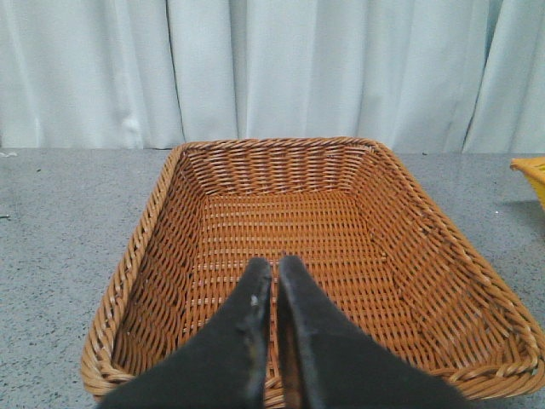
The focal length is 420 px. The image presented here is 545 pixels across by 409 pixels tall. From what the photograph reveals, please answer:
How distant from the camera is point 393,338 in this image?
11.60 inches

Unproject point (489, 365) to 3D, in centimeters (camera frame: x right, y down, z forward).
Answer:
(10.6, 8.8, 20.9)

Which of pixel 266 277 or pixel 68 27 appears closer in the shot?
pixel 266 277

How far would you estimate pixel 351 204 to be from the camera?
1.530 feet

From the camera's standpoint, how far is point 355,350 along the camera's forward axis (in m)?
0.067

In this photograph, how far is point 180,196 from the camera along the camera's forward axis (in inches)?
16.33

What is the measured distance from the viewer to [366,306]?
1.057 feet

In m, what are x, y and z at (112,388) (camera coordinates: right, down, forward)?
(-0.074, 0.093, 0.195)

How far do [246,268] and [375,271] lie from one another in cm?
28.1

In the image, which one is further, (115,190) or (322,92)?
(322,92)

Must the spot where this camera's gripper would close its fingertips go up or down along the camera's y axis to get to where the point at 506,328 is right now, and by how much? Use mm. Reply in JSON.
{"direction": "down", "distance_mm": 48}

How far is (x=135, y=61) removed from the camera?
0.580 metres

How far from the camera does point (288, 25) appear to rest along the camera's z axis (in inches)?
22.32

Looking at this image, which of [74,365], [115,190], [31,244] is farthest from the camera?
[115,190]

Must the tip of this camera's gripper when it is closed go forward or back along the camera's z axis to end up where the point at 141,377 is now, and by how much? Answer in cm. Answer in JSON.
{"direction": "back", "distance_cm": 5.9}

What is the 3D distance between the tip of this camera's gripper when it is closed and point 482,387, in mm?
141

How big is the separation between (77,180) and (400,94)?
46.4cm

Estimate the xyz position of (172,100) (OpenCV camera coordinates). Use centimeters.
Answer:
(-14.6, -12.6, 60.9)

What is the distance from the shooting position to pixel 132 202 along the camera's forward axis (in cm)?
49.8

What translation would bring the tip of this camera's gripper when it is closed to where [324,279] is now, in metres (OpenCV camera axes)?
(0.044, 0.044, 0.236)

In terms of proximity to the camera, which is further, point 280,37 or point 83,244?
point 280,37

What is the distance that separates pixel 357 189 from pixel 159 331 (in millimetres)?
279

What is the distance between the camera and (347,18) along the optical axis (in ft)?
1.877

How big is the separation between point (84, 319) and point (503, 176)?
1.763 ft

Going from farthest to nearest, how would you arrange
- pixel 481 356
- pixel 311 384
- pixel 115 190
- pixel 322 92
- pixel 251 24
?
pixel 322 92 → pixel 251 24 → pixel 115 190 → pixel 481 356 → pixel 311 384

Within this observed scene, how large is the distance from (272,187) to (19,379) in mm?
302

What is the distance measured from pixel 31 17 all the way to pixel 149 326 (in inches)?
19.51
